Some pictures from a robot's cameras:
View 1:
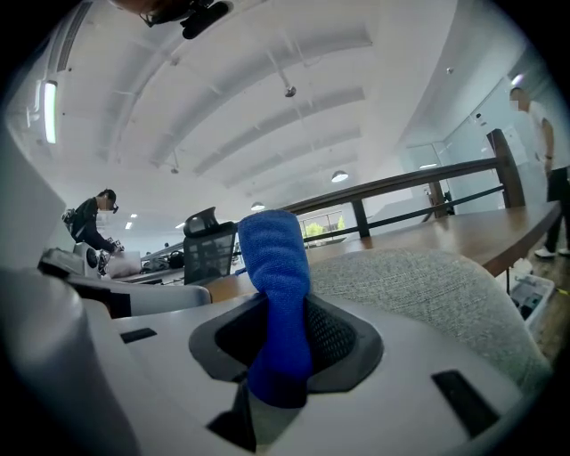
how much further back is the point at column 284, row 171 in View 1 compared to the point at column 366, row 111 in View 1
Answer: About 235 cm
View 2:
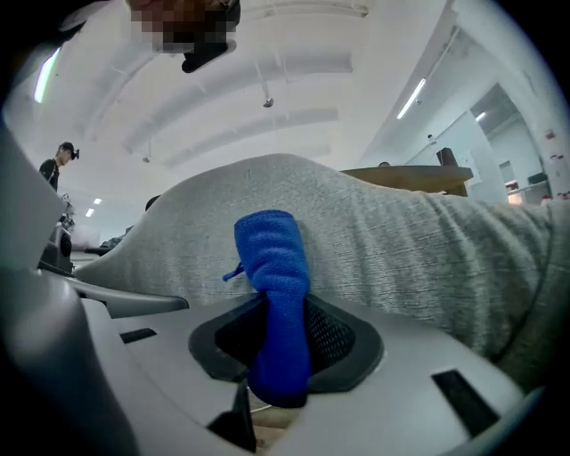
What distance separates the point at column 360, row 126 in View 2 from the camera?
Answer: About 212 cm
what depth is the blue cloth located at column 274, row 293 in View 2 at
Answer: About 9 cm
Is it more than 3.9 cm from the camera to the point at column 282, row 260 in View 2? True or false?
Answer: True
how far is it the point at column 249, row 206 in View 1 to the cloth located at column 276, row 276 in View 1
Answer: About 646 cm
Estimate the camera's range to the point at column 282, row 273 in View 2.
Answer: About 9 cm
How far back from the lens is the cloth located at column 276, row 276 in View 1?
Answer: About 9 cm
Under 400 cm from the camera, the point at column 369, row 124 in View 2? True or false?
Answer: True
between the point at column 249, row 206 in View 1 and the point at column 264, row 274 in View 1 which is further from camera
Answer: The point at column 249, row 206 in View 1
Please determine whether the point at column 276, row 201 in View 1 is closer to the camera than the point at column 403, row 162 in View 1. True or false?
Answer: False
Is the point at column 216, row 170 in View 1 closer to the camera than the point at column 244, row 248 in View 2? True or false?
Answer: False
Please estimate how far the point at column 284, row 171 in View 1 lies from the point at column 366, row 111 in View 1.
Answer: About 323 cm
